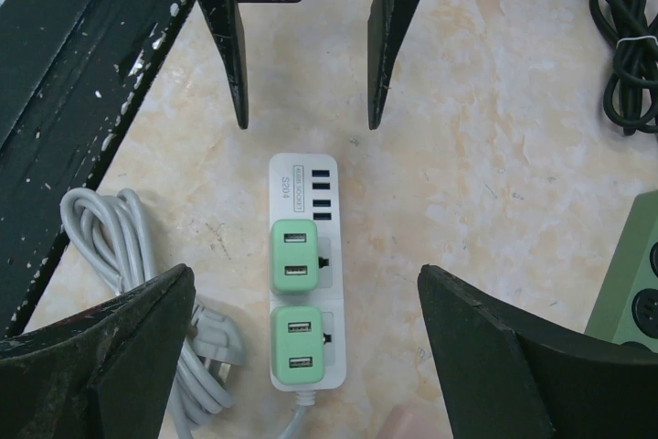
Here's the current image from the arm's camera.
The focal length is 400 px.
In a selfie-style mirrored version of this photo, is the green socket strip at [637, 313] on the right side? Answer in JSON.
=> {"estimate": "no"}
Should an alarm that triggers when the green socket strip at [637, 313] is right of the gripper in the camera view stay silent? Answer in JSON.
=> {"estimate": "no"}
